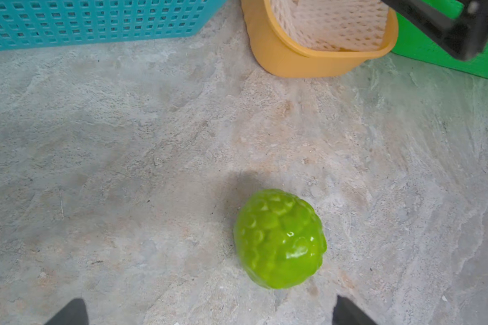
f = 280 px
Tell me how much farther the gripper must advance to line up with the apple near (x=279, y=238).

9.3 cm

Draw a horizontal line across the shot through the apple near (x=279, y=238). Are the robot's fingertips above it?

no

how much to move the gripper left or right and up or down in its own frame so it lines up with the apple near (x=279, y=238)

4.9 cm right; 6.0 cm down

